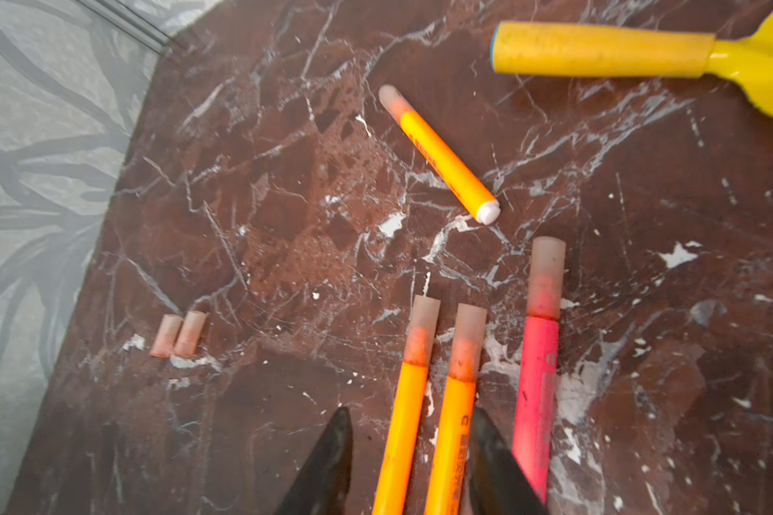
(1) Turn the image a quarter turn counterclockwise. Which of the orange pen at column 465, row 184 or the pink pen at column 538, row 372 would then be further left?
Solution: The orange pen.
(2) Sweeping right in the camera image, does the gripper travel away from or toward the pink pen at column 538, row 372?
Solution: Toward.
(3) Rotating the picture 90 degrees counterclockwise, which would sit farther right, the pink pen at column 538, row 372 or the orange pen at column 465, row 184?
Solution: The pink pen.
